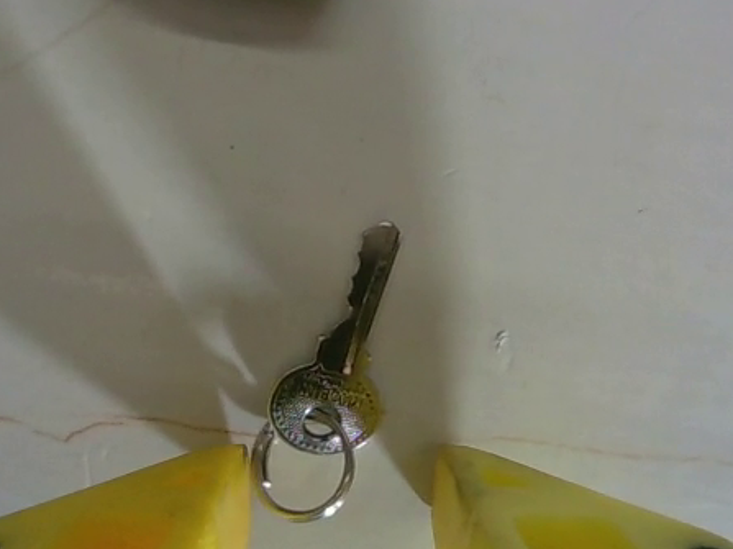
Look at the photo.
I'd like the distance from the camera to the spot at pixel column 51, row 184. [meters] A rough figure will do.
0.08m.

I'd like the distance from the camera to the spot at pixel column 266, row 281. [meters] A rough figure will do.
0.09m.

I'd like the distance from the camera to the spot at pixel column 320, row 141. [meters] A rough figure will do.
0.08m.

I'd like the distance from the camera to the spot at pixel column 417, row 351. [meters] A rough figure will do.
0.09m.

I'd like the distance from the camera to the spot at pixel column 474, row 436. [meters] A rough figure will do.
0.09m.

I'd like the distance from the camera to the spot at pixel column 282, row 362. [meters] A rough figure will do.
0.09m.

